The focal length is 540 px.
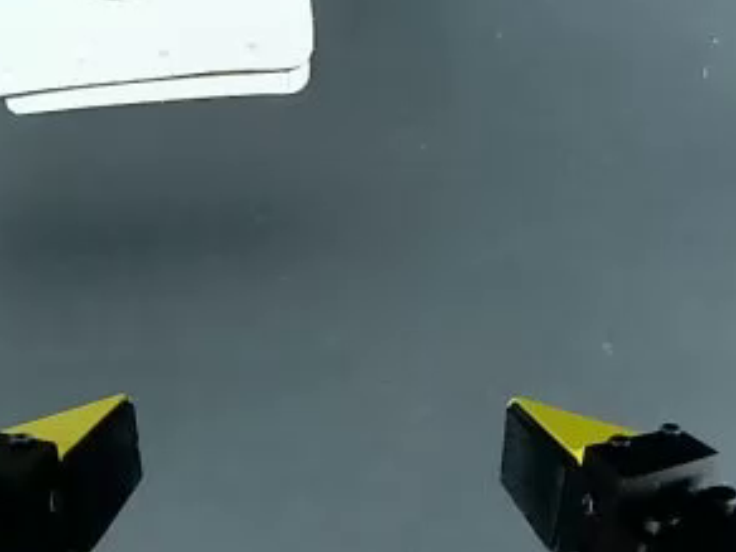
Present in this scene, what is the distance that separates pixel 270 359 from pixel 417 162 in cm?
14.9

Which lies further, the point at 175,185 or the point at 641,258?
the point at 641,258

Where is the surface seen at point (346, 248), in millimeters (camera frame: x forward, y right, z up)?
(317, -13, 16)

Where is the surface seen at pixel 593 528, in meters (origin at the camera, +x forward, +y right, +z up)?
(0.076, 0.038, -0.042)

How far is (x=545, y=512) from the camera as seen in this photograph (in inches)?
3.69

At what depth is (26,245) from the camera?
0.983ft

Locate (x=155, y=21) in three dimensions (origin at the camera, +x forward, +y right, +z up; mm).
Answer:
(229, -105, 126)

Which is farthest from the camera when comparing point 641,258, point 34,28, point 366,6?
point 641,258

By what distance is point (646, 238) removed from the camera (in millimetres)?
334

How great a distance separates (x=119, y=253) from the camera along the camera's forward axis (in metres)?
0.306

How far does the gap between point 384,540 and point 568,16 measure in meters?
0.380

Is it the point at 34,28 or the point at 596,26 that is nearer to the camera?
the point at 34,28

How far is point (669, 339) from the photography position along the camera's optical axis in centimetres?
34.6

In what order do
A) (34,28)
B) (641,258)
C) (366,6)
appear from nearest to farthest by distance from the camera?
(34,28) < (366,6) < (641,258)

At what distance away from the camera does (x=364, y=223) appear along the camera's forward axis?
31.6cm

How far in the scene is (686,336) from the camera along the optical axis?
1.140 ft

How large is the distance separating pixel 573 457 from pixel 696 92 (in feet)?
1.168

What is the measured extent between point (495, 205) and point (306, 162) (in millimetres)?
118

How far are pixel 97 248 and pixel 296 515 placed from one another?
221mm

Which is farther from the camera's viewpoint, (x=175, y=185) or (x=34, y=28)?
(x=175, y=185)

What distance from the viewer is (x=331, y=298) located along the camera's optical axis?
32.0cm

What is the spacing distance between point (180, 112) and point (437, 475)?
287 mm

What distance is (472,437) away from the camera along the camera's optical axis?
1.119ft
